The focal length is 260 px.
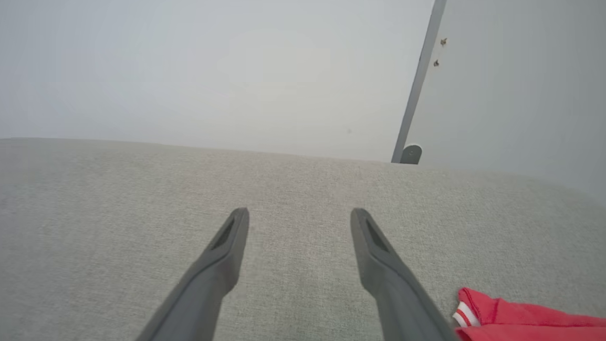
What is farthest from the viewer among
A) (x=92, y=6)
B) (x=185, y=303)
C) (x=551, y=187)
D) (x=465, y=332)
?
(x=92, y=6)

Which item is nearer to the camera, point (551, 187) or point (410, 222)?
point (410, 222)

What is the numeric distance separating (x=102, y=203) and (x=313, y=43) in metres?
0.399

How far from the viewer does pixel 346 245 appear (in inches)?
9.88

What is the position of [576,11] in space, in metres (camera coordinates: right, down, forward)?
(0.452, -0.262, 0.412)

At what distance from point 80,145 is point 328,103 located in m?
0.442

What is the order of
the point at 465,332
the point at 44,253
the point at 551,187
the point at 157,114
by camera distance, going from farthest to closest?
1. the point at 157,114
2. the point at 551,187
3. the point at 44,253
4. the point at 465,332

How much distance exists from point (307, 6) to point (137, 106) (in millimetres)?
429

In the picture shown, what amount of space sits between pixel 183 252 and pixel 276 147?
1.272 ft

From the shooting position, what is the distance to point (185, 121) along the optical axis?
583 mm

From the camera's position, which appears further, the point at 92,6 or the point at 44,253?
the point at 92,6

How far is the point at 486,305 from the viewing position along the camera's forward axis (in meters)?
0.200

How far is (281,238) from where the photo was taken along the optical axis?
253 mm

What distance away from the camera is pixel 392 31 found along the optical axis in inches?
17.20

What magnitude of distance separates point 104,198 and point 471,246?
1.313ft

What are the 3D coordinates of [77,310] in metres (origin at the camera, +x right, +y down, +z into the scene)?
(-0.178, 0.110, 0.195)

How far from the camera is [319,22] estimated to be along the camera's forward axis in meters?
0.441

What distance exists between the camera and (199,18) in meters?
0.455

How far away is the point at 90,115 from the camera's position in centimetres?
60.5

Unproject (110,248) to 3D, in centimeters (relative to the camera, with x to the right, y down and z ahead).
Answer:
(-18.1, 7.4, 23.8)

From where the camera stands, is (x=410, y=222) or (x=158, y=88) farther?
(x=158, y=88)

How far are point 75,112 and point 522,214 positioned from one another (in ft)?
2.893

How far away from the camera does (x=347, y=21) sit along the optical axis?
0.435 metres
